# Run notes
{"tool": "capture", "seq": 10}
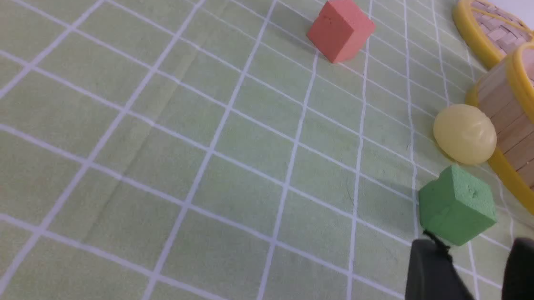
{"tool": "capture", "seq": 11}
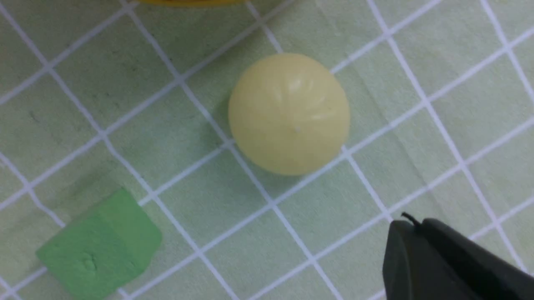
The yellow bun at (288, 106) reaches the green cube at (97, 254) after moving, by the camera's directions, 8.4 cm to the left, 6.4 cm down and 1.2 cm forward.
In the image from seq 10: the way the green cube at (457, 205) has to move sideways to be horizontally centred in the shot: left.
